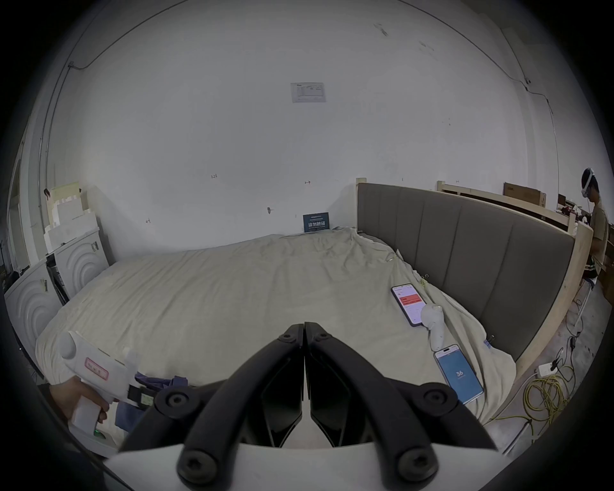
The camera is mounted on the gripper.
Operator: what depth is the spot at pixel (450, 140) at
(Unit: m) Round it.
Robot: Close to 1.13 m.
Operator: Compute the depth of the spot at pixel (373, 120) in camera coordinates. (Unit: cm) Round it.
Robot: Close to 104 cm.
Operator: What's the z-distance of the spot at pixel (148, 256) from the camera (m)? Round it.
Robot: The depth is 1.04 m.
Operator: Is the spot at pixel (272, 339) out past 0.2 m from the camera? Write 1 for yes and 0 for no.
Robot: 1
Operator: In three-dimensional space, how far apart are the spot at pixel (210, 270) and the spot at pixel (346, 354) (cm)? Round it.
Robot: Roughly 85 cm in a straight line.
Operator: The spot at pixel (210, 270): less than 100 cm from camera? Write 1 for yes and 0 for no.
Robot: 1
